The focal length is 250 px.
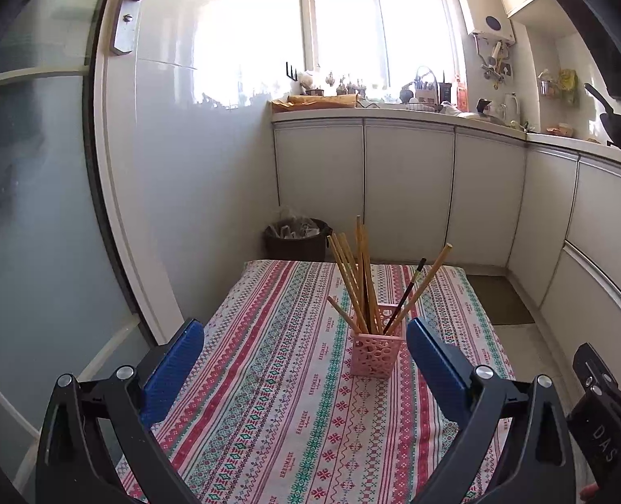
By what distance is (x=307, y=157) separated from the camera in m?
1.057

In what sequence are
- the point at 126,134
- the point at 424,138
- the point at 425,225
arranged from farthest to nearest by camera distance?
the point at 425,225, the point at 424,138, the point at 126,134

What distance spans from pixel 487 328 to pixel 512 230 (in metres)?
0.875

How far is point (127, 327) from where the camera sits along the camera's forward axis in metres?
0.288

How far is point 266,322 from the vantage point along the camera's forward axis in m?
0.488

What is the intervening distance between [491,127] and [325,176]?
818 millimetres

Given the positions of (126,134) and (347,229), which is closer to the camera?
(126,134)

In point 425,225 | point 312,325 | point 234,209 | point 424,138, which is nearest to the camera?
point 312,325

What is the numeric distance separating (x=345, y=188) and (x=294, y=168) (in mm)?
247

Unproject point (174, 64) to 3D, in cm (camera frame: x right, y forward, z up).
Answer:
(-32.7, 41.0, 45.6)

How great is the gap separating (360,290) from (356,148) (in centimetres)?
81.1

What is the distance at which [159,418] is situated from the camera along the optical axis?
0.061 metres

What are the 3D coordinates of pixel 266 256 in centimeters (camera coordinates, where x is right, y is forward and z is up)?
(-18.9, 107.4, -2.0)

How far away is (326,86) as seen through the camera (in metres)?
1.383

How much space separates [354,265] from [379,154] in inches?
30.77

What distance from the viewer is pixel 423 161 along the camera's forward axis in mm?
944

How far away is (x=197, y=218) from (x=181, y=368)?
1.970 ft

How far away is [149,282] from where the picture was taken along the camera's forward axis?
322 mm

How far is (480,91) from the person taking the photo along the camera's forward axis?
108.9cm

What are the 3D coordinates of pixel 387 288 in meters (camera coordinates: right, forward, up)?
(0.184, 0.575, -0.087)

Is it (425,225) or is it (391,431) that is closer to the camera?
(391,431)

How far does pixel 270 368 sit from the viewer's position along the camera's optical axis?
385mm

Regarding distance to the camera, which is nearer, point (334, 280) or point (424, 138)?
point (334, 280)
